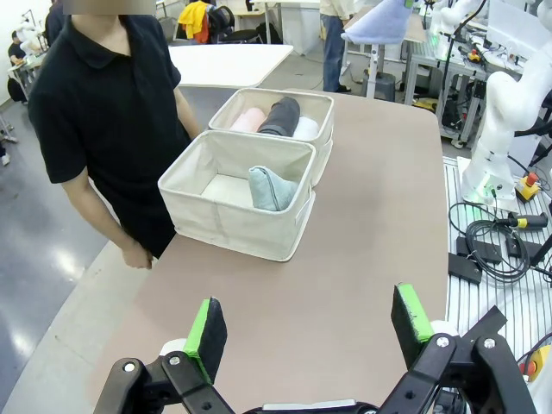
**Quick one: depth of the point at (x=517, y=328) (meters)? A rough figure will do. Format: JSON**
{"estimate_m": 0.63}

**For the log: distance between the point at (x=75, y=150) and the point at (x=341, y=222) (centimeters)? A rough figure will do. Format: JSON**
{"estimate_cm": 61}

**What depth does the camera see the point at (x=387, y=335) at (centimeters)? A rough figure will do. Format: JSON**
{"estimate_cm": 53}

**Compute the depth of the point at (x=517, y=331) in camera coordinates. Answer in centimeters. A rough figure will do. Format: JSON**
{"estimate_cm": 62}

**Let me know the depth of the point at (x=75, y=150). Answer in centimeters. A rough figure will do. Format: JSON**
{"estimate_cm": 53}

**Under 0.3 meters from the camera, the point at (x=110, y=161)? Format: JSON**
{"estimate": false}

